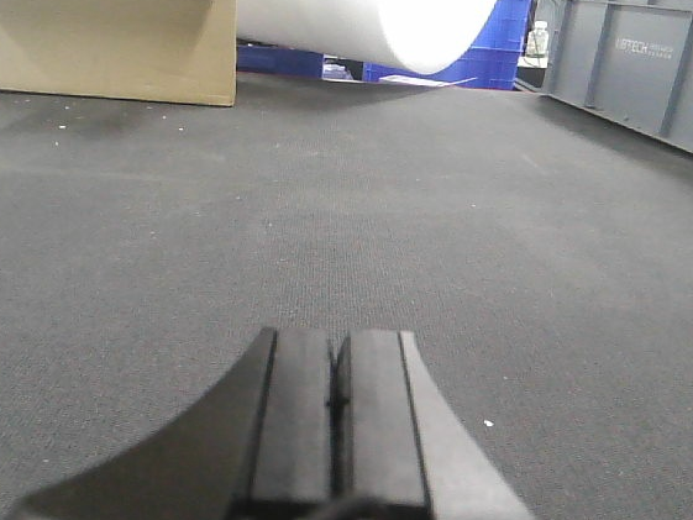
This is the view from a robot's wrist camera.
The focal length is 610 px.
Depth of the grey crate @ column 652, row 58 from the viewer (centimetres)? Roughly is fine.
Answer:
96 centimeters
Distance from the point at column 46, row 358 to the point at column 500, row 305 (centimetres)? Roughly is fine.
Answer:
30 centimeters
Find the distance between the point at column 500, row 305 and the camera. I need it in centimetres. Roughly is fine.
Answer:
44 centimeters
Please report the distance between the lens and the point at column 636, row 200. I need it in centimetres. Roughly is fine.
Answer:
70 centimeters
How far off is the point at column 150, row 85 from whoever took this picture (centimetres)? Roughly is fine.
Answer:
93 centimeters
Checking: how far is the point at column 46, row 358 from my camera right now (centimetres)? Roughly is fine.
Answer:
34 centimeters
quick q: the point at column 235, row 135 under 51 centimeters from the cam?
Answer:
No
From the camera's viewpoint, is the point at column 612, row 57 closer in than the point at column 279, row 215?
Answer:
No
